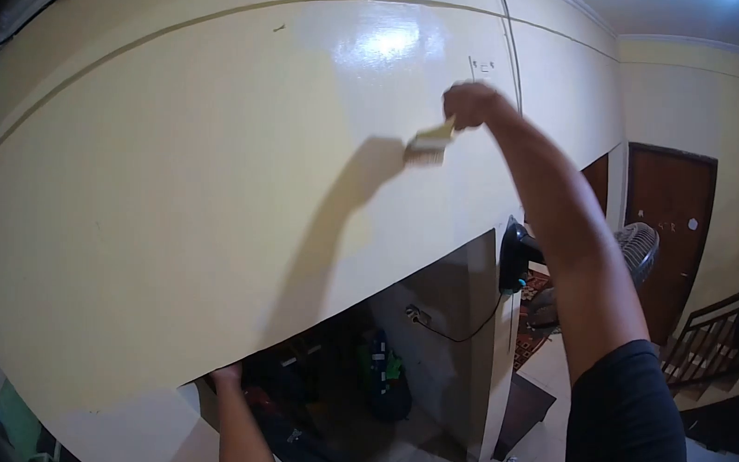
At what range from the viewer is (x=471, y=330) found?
1.080 meters

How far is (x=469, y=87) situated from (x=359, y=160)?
23.7 cm

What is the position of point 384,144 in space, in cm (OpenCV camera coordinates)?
(2.8, -16.7, 53.3)

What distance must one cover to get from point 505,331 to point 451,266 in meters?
0.341

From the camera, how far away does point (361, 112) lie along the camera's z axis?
1.657ft

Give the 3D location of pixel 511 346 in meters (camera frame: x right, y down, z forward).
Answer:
(0.592, 0.490, 1.024)

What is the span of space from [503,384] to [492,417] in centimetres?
28.1

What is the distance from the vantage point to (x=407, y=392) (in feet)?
6.985

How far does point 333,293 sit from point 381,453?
8.241 ft

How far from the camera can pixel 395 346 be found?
212.5 centimetres

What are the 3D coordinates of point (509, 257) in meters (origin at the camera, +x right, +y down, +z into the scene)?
(0.430, 0.081, 0.800)

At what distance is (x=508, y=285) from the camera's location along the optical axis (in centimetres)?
84.0

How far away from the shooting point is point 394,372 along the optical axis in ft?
6.929

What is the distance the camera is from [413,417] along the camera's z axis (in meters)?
2.125

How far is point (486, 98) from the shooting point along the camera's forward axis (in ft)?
1.128

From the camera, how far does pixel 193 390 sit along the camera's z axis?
48.9 centimetres
